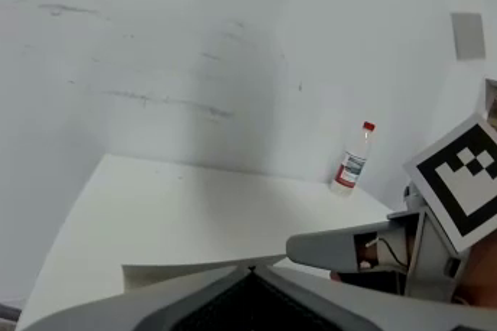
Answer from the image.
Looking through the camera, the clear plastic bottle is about 58 cm away.
